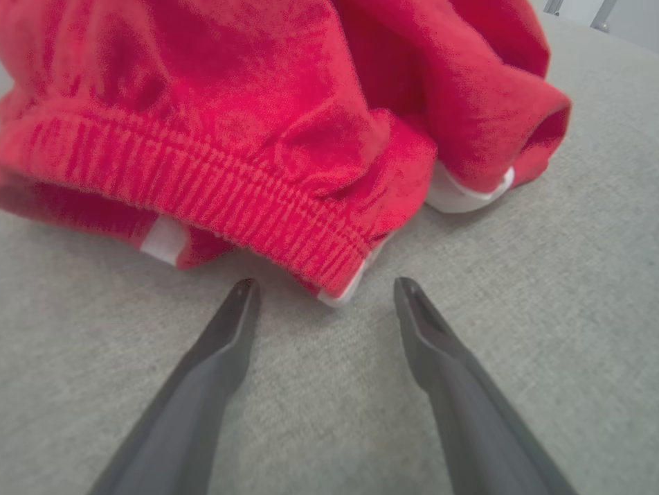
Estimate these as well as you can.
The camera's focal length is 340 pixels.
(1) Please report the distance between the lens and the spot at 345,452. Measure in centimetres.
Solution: Approximately 8.8 cm.
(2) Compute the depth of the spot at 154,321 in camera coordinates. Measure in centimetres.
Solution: Approximately 10.2 cm.
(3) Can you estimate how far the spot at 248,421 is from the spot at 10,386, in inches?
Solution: Approximately 2.5 in.
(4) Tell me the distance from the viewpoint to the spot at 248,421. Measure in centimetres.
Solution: Approximately 8.9 cm.
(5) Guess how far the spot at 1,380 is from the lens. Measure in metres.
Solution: Approximately 0.085 m.
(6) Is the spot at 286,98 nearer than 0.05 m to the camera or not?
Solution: No.
